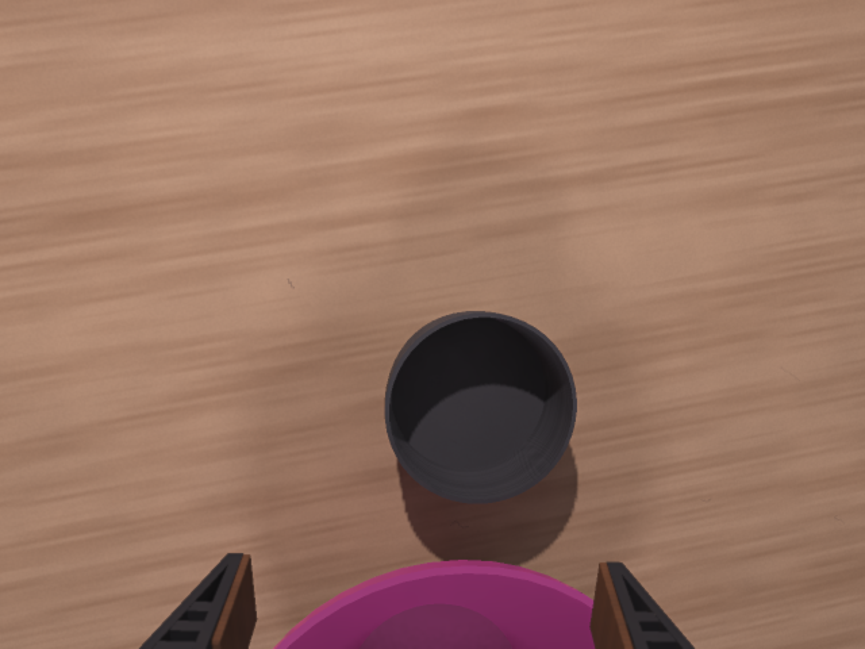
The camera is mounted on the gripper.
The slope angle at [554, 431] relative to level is 86 degrees.
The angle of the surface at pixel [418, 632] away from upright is 90 degrees.
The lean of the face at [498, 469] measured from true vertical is 8 degrees.
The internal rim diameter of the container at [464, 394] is 5.0 cm.
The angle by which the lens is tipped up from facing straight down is 10 degrees.
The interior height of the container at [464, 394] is 2.1 cm.
